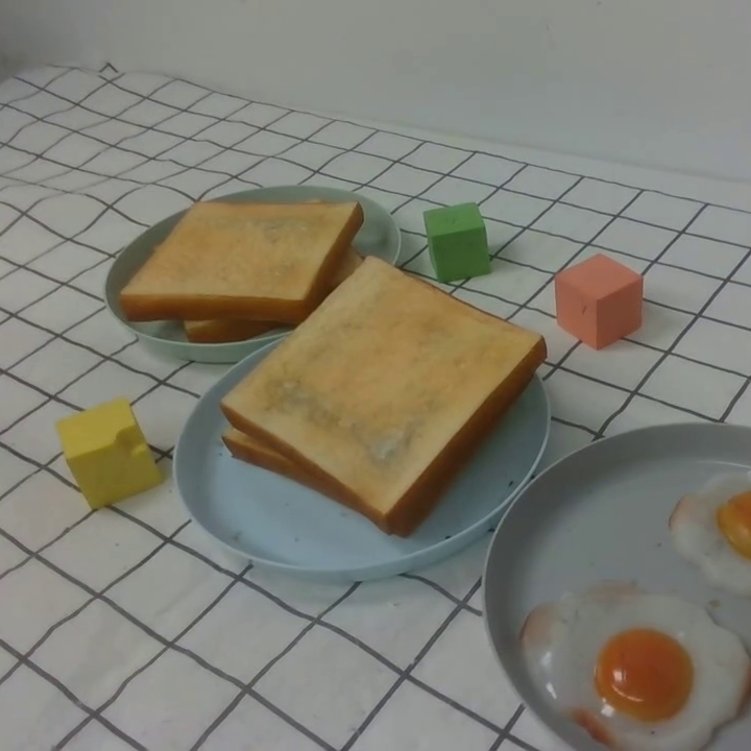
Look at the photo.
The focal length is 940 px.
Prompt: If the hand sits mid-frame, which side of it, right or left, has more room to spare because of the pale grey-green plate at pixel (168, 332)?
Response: Right.

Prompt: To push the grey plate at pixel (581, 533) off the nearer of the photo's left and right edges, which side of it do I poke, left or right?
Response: Left.

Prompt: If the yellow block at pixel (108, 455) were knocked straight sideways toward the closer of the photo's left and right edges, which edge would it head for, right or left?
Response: Left.

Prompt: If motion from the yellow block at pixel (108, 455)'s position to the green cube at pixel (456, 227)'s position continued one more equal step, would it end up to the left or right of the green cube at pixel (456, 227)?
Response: Right.

